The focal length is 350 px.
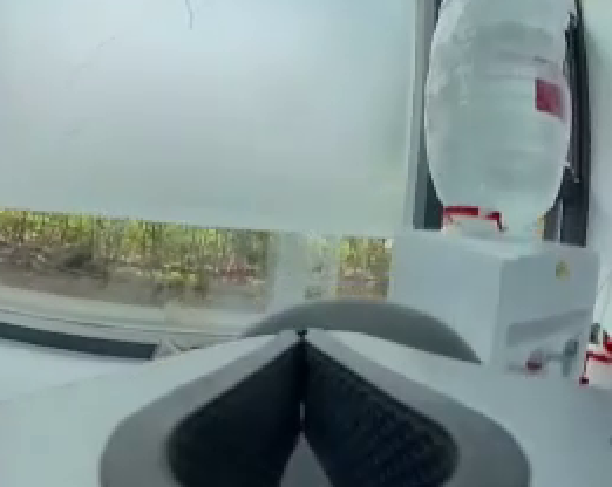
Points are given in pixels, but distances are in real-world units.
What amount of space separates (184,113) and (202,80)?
115mm

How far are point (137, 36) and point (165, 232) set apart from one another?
1.969 ft

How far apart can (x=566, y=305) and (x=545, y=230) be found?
1310 mm

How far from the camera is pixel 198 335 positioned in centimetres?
105.4

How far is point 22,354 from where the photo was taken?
0.79 meters

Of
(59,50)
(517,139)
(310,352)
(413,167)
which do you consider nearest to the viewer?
(310,352)

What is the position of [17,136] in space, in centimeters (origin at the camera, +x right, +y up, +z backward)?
(-82.8, 26.4, -80.2)

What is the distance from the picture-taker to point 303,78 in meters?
1.02

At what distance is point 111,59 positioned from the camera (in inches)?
33.06

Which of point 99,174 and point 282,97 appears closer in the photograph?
point 99,174

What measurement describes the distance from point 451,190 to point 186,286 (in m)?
0.82

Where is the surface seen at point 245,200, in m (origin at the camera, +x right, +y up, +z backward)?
(-0.181, 0.126, -1.036)

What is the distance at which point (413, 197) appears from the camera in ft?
3.88

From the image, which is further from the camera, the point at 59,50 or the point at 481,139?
the point at 59,50

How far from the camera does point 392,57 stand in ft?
3.60

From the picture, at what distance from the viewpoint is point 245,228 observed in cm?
105.3

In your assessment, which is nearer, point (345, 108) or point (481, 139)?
point (481, 139)

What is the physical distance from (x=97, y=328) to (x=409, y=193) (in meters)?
1.07

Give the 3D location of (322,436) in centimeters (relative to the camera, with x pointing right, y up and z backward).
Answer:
(0.6, -6.3, -11.3)

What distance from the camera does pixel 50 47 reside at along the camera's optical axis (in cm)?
77.6

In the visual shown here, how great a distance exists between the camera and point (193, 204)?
0.99 metres

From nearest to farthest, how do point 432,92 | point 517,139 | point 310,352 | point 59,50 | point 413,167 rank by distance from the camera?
point 310,352 → point 517,139 → point 432,92 → point 59,50 → point 413,167

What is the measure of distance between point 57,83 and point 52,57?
0.08 m
